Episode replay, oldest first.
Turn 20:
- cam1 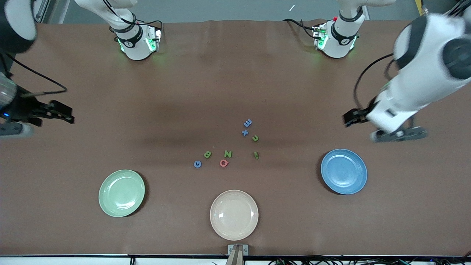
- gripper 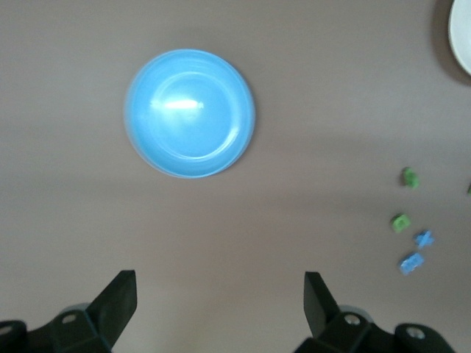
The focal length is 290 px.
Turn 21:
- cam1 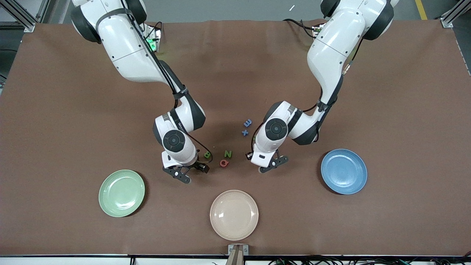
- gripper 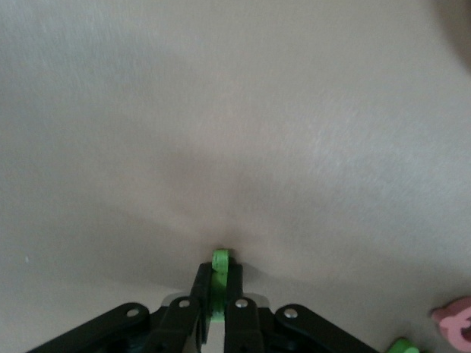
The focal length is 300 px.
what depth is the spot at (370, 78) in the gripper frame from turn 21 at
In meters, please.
I'd estimate 0.14 m.
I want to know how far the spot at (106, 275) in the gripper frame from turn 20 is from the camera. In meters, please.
0.54 m or so.
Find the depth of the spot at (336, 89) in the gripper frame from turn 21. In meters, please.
Approximately 0.14 m.
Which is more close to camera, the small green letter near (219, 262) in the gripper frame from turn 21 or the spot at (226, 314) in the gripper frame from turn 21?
I'd say the spot at (226, 314) in the gripper frame from turn 21.
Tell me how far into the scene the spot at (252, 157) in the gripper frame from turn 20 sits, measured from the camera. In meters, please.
The depth is 0.49 m.
